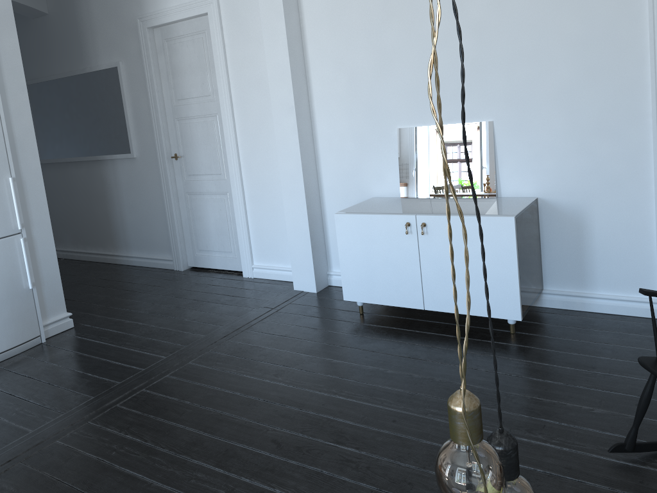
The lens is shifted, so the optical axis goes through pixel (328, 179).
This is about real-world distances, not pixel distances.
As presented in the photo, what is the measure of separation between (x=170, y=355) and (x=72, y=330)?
3.73ft

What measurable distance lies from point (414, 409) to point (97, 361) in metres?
2.13

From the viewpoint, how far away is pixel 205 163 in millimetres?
5262

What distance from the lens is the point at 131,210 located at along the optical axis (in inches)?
232

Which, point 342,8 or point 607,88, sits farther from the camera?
point 342,8

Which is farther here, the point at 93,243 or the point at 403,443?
the point at 93,243

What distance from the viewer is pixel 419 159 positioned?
3993 mm

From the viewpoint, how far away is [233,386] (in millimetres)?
3100

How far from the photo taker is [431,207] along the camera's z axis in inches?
288

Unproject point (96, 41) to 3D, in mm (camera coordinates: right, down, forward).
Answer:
(-2354, -1397, 5735)

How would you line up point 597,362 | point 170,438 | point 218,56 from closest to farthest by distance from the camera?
point 170,438 → point 597,362 → point 218,56

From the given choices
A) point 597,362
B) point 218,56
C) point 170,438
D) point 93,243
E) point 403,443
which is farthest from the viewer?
point 93,243

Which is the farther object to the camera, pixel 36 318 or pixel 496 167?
pixel 36 318

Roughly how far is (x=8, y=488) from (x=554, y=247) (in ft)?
10.4

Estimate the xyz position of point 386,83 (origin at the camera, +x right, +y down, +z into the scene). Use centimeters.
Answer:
(42, -69, 406)

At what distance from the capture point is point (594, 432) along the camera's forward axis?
2350mm

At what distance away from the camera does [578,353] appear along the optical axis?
303cm

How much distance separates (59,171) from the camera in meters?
6.48

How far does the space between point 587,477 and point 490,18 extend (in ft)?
8.53

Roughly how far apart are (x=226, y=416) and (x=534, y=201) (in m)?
3.84

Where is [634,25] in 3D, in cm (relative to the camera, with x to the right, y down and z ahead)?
(172, -86, 317)

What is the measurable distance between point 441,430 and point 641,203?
72.3 inches

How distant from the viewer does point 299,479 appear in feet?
7.42
